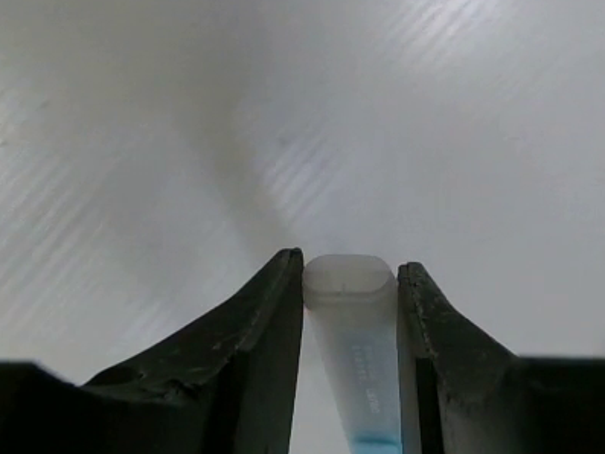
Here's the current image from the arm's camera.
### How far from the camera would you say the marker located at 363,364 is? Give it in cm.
16.1 centimeters

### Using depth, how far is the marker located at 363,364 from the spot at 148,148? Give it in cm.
9.6 centimeters

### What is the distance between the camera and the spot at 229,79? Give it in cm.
19.4 centimeters

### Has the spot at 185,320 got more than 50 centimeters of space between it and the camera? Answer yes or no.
no

